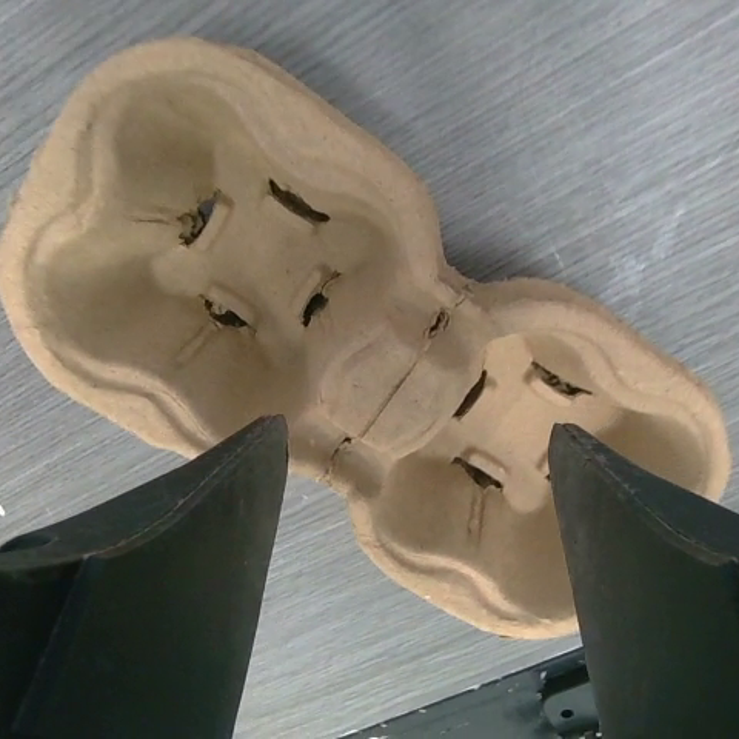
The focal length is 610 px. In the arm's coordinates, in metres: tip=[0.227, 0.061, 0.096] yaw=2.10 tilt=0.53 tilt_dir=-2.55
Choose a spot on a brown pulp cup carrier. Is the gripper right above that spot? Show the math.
Brown pulp cup carrier: at (217, 257)
Where the gripper would land: (421, 399)
Offset right in the image ≈ -0.069 m
Offset up in the image ≈ 0.035 m
Image right, in the arm's axes = (cos(yaw), sin(yaw)) = (cos(2.10), sin(2.10)) = (-0.505, 0.863)
Image up, in the arm's axes = (-sin(yaw), cos(yaw)) = (-0.863, -0.505)
Move = offset right × image right + offset up × image up = -0.069 × (-0.505, 0.863) + 0.035 × (-0.863, -0.505) = (0.005, -0.077) m
New position = tip + move = (0.227, 0.061) + (0.005, -0.077) = (0.232, -0.016) m
Length of the move = √(0.005² + (-0.077)²) = 0.077 m
Lined up (within 0.02 m)? 0.077 ≥ 0.02, so no
